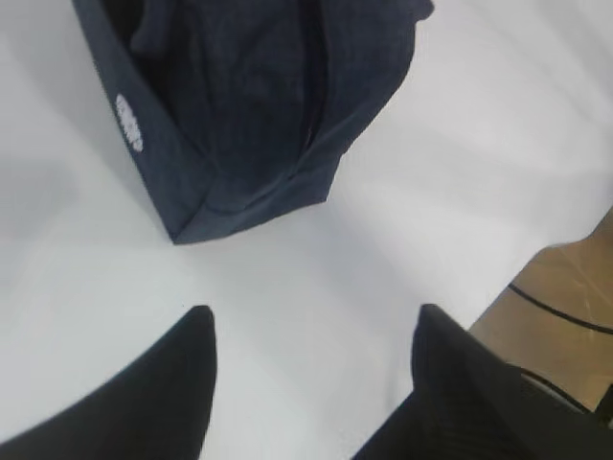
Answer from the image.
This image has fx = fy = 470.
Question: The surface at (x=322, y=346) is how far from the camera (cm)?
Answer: roughly 33.9 cm

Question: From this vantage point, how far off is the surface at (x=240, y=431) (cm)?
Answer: roughly 31.2 cm

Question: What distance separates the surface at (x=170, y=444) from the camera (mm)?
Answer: roughly 85 mm

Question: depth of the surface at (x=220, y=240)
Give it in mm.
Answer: roughly 335 mm

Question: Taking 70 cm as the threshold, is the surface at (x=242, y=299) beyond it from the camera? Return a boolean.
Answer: false

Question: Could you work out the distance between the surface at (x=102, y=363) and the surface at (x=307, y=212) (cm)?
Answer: roughly 17.2 cm

